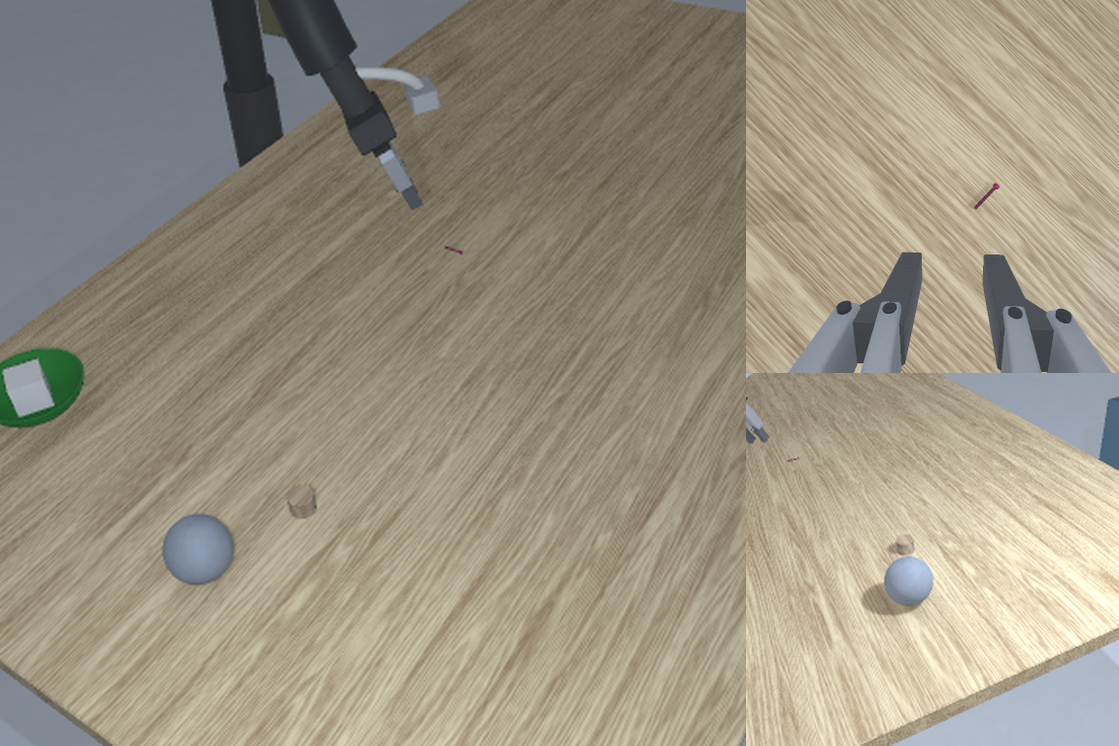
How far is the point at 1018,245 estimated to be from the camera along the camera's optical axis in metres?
0.188

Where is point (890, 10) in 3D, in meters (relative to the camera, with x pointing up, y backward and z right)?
(0.150, -0.208, -0.035)

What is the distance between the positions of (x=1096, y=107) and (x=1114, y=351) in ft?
0.661

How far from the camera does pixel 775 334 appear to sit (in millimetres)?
167

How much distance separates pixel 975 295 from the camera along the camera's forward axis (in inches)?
7.08

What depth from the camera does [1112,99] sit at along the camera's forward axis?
0.699ft

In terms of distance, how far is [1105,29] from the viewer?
223mm

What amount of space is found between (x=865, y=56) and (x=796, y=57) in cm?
5.3

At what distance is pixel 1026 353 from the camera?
0.062 meters

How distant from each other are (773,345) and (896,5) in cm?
27.5

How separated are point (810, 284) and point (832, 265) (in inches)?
0.73

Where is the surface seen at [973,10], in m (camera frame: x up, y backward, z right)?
(0.157, -0.214, 0.037)

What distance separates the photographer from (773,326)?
0.550 ft

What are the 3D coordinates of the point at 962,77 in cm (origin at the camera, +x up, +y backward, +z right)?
(9.2, -20.4, 2.6)

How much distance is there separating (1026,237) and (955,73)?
148mm

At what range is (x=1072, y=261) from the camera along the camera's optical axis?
18.9 centimetres

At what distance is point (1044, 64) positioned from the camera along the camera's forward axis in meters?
0.212
